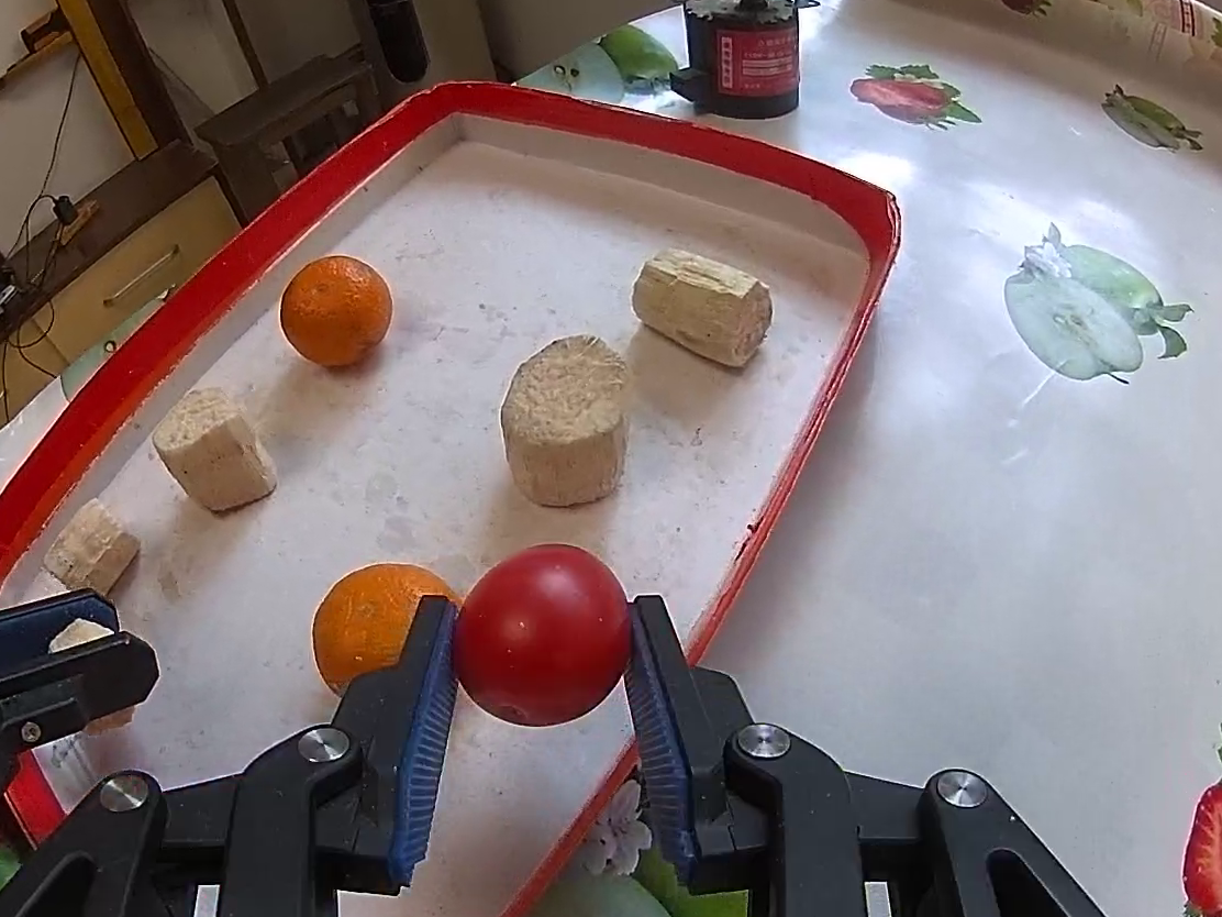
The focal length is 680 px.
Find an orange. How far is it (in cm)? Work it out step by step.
Pixel: (339, 301)
Edges: (296, 350), (375, 270)
Apparent size = √((375 − 296)² + (350 − 270)²) = 112 px
Physical size ≈ 3.5 cm
Distance = focal length × physical size ÷ apparent size = 680 × 3.5 ÷ 112 = 21.2 cm
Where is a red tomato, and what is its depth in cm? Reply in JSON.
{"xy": [540, 649], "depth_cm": 10.2}
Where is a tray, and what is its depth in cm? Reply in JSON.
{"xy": [509, 212], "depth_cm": 25.4}
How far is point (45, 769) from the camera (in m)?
0.15
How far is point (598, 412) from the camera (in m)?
0.16
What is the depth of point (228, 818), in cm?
6.8
